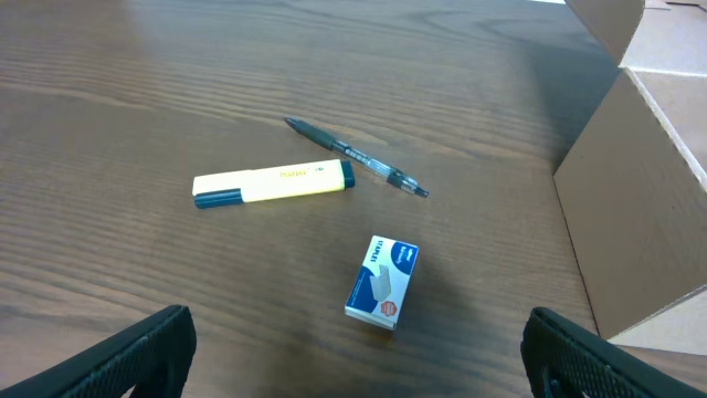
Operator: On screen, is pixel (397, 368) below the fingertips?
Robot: Yes
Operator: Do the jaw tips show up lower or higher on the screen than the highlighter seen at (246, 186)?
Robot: Lower
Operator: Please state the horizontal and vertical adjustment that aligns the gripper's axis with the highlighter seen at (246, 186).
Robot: Left by 3.1 in, down by 1.3 in
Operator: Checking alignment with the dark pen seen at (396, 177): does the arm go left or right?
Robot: Right
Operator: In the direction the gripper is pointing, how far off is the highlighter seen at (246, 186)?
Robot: 6.5 in
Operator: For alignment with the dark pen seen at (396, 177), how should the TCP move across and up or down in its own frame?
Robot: Right by 1.2 in, down by 1.4 in
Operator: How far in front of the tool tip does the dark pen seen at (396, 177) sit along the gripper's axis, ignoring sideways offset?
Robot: 7.4 in
